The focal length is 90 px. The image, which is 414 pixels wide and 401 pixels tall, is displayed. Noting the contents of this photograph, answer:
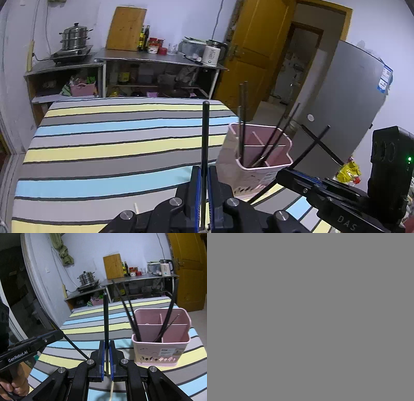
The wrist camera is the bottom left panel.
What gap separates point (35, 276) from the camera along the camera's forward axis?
98.8cm

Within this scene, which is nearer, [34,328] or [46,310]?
[46,310]

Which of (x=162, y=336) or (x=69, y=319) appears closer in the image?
(x=162, y=336)

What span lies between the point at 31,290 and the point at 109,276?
251.4 centimetres

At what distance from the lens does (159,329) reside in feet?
0.653

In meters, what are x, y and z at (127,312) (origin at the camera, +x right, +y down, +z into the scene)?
(0.053, -0.010, 0.203)

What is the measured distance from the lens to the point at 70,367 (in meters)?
0.308

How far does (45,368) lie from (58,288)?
4.462ft

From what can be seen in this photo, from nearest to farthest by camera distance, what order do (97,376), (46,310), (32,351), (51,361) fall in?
(97,376), (32,351), (51,361), (46,310)

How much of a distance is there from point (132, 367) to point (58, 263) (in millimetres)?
1845

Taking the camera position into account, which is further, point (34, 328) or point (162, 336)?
point (34, 328)

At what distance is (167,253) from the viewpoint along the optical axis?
107.4 cm

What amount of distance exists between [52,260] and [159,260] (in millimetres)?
1866

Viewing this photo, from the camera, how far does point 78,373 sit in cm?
6.3

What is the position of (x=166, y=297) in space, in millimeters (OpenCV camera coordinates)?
(442, -143, 537)

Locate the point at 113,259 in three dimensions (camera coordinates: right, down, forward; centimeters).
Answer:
(17.0, -100.2, 138.1)

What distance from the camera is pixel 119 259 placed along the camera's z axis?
134.7 cm

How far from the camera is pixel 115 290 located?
1.551m

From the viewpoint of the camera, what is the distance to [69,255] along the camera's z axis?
58.26 inches

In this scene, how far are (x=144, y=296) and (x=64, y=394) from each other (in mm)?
1575

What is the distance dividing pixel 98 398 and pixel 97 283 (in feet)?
5.208

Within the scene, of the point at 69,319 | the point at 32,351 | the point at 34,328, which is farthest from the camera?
the point at 34,328

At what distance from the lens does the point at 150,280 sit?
1.388 metres
